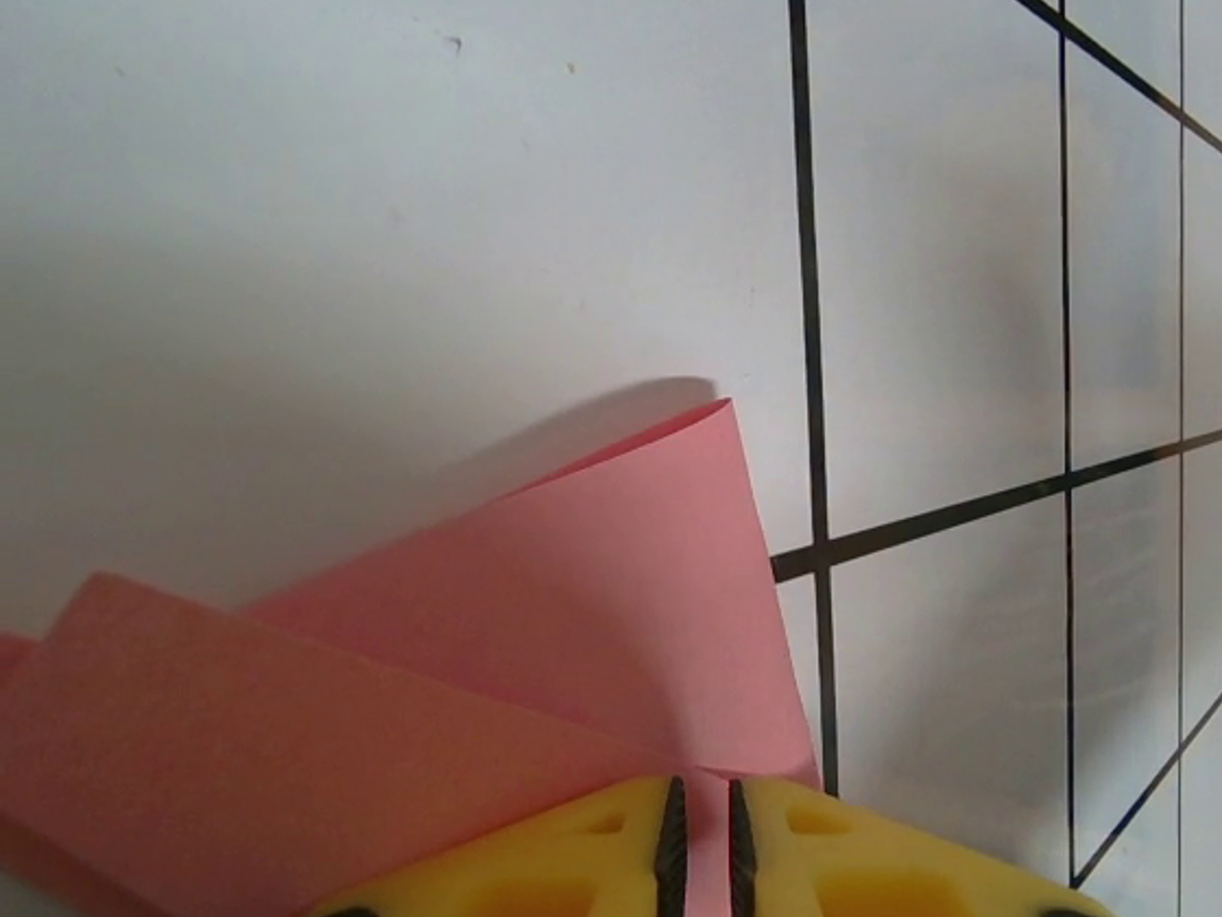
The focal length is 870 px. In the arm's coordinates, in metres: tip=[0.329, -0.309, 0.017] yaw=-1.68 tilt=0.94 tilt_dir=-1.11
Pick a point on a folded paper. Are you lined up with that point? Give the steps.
Folded paper: pixel (546, 603)
Going straight down, the gripper lands at: (669, 802)
Error right in the image ≈ -0.016 m
Error up in the image ≈ 0.024 m
Image right, in the arm's axes = (cos(yaw), sin(yaw)) = (cos(-1.68), sin(-1.68)) = (-0.109, -0.994)
Image up, in the arm's axes = (-sin(yaw), cos(yaw)) = (0.994, -0.109)
Move = error right * image right + error up * image up = -0.016 * (-0.109, -0.994) + 0.024 * (0.994, -0.109) = (0.026, 0.013) m
Goal = tip + move = (0.329, -0.309) + (0.026, 0.013) = (0.355, -0.296) m
Distance to move = sqrt(0.026^2 + 0.013^2) = 0.029 m
Lined up (within 0.02 m)? 0.029 >= 0.02, so no
